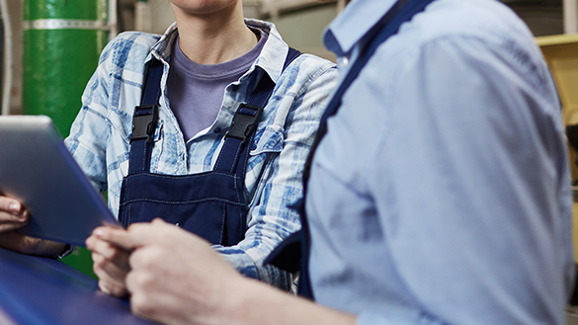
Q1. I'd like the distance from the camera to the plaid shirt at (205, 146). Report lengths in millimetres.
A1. 1301 millimetres

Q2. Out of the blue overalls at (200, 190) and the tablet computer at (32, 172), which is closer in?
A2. the tablet computer

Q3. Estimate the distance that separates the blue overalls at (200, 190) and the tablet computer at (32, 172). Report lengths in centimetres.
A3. 38 centimetres

